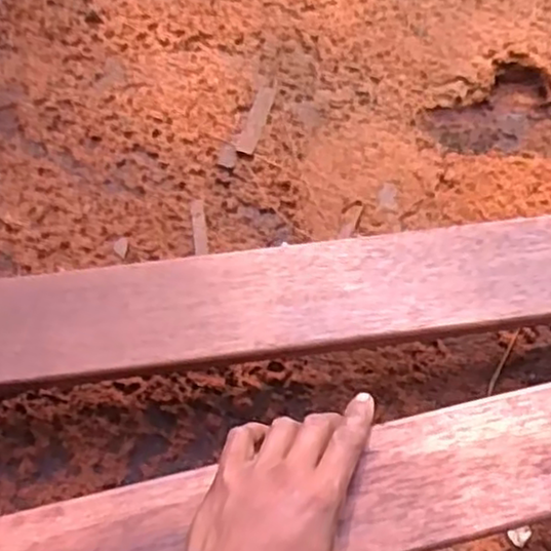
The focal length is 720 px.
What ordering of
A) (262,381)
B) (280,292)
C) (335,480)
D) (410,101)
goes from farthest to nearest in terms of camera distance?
1. (410,101)
2. (262,381)
3. (280,292)
4. (335,480)

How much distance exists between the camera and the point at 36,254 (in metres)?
0.682

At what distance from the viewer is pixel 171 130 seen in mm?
732

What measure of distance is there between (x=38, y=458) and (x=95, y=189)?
0.259 meters

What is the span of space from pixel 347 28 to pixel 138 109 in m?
0.233

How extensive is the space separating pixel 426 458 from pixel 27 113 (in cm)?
52.8

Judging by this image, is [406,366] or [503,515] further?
[406,366]

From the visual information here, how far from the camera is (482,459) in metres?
0.468

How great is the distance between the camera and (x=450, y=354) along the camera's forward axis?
0.603 m

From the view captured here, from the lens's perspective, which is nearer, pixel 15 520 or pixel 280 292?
pixel 15 520

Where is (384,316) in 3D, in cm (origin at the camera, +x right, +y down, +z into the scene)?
(8.3, 3.1, 53.7)

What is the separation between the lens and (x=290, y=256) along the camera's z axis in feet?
1.853

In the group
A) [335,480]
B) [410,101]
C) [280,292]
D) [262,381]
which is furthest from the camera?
[410,101]

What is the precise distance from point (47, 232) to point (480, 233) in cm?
39.4

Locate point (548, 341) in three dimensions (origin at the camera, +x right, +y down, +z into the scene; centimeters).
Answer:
(23.6, 5.7, 60.1)

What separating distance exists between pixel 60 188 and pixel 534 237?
0.441 meters

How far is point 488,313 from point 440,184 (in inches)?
7.14

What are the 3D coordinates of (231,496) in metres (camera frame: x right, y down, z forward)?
(-0.027, 0.138, 0.443)

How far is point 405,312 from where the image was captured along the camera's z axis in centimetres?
53.8

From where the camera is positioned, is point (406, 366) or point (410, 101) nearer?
point (406, 366)

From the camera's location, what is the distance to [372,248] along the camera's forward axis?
0.563 m

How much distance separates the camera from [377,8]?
0.780 meters

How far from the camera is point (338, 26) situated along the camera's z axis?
77.5 centimetres
